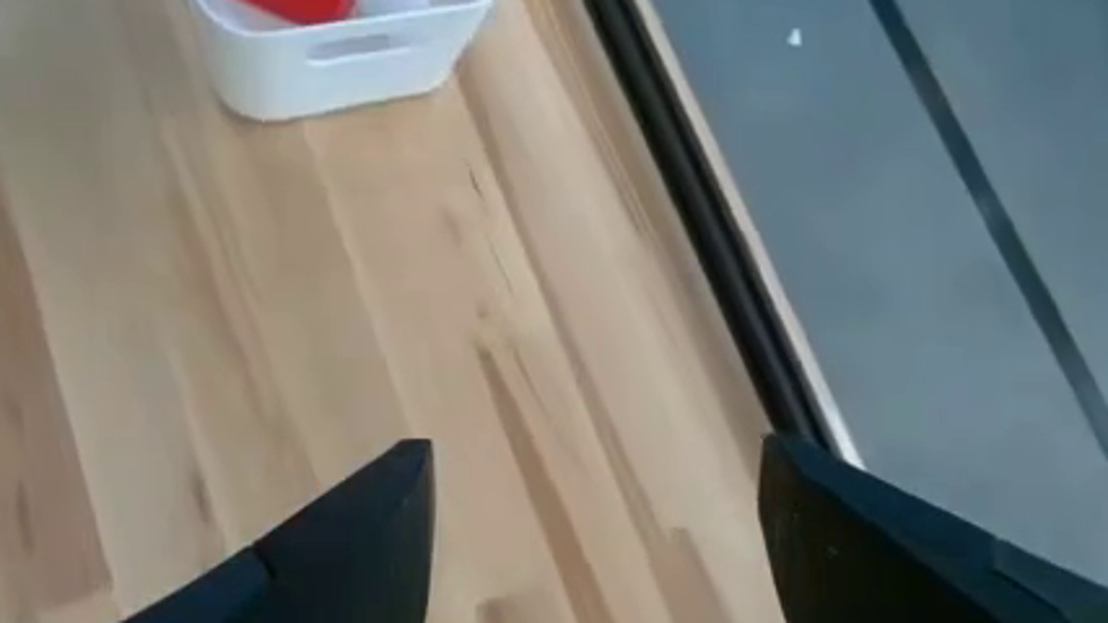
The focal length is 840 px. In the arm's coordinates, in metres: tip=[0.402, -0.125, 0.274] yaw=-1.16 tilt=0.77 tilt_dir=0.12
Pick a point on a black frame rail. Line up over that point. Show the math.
Black frame rail: pixel (699, 195)
Going straight down, the gripper lands at: (372, 598)
Error right in the picture ≈ 0.163 m
Error up in the picture ≈ 0.217 m
Picture right, in the arm's axes = (cos(yaw), sin(yaw)) = (cos(-1.16), sin(-1.16)) = (0.399, -0.917)
Picture up, in the arm's axes = (-sin(yaw), cos(yaw)) = (0.917, 0.399)
Move = error right × picture right + error up × picture up = 0.163 × (0.399, -0.917) + 0.217 × (0.917, 0.399) = (0.264, -0.063) m
New position = tip + move = (0.402, -0.125) + (0.264, -0.063) = (0.666, -0.188) m
Length of the move = √(0.264² + (-0.063)²) = 0.271 m
Already lined up (within 0.02 m)? 0.271 ≥ 0.02, so no
